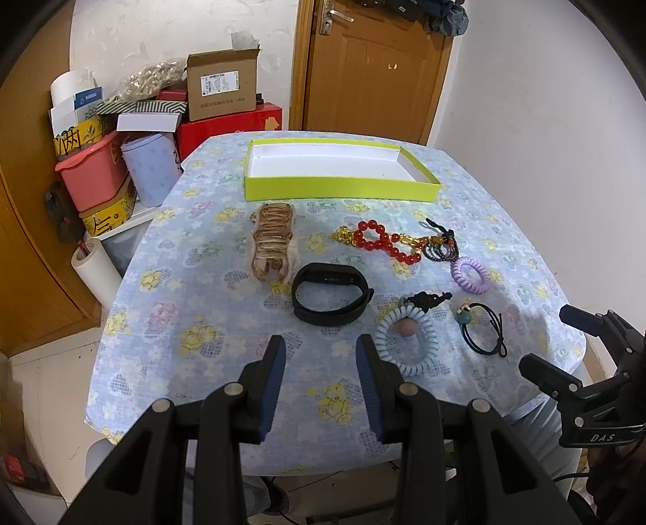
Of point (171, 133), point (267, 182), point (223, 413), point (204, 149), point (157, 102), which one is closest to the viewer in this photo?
point (223, 413)

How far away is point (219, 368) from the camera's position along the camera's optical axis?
6.22 inches

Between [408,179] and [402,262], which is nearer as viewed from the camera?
[402,262]

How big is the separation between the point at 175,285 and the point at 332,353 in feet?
0.497

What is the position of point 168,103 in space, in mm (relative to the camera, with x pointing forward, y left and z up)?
(520, 466, 535)

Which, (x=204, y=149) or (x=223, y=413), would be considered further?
(x=204, y=149)

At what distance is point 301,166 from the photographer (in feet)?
1.194

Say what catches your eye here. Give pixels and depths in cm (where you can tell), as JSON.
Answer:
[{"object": "red bead bracelet", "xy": [380, 240]}, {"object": "wooden door", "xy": [372, 69], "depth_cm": 84.2}, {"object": "dark bead bracelet", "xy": [442, 248]}, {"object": "pale blue coil tie", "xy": [406, 343]}, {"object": "purple coil tie", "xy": [470, 275]}, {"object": "paper roll", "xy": [95, 267]}]

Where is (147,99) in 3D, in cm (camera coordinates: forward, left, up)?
(47.0, 52.6, 54.0)

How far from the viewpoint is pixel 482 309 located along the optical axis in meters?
0.216

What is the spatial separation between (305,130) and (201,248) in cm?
100.1

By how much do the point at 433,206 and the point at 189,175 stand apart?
0.382 m

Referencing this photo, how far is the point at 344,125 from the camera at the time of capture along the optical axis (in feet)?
3.429

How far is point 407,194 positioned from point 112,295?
940mm

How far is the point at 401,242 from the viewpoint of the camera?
269 mm

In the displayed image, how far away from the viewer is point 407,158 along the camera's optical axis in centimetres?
39.5

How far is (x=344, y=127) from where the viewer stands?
3.471 feet

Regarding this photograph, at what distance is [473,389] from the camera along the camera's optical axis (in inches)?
6.29
